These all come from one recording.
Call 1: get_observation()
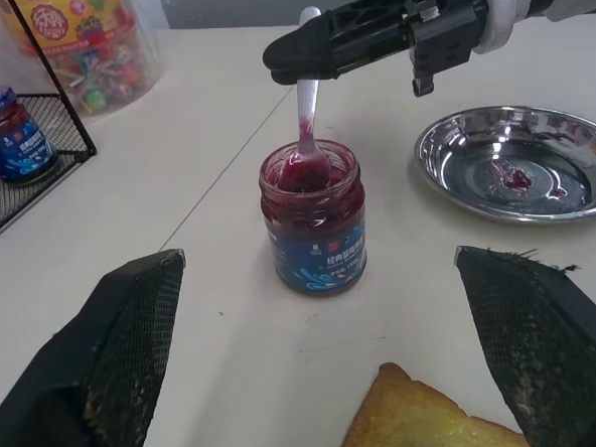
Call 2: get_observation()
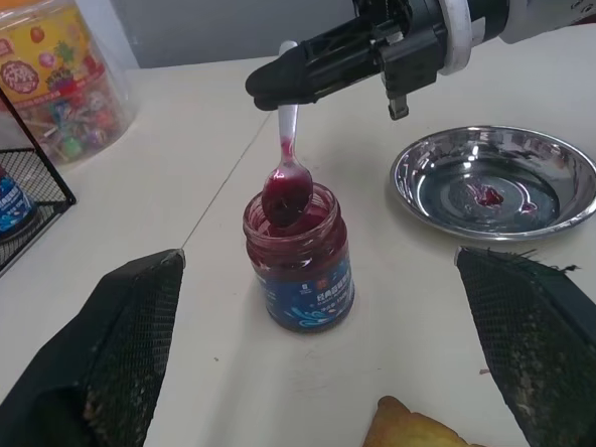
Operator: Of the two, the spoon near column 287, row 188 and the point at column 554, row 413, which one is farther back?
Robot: The spoon near column 287, row 188
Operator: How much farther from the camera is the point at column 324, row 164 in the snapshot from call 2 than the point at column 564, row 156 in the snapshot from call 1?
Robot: 4.0 inches
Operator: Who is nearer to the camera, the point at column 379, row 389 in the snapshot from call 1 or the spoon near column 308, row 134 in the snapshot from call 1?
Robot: The point at column 379, row 389 in the snapshot from call 1
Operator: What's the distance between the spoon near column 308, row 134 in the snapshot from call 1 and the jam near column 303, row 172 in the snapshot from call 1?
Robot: ~0.8 inches
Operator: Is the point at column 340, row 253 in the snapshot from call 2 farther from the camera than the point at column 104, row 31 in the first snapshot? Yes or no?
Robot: No
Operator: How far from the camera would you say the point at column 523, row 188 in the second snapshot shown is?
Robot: ~12.4 inches
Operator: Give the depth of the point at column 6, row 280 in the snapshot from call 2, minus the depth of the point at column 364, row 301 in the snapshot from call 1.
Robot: 4.5 inches
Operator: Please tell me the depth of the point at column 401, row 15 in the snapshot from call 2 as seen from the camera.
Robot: ~7.9 inches
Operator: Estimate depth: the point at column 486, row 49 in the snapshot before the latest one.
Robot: ~7.8 inches
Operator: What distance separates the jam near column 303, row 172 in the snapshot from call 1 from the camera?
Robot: ~8.9 inches
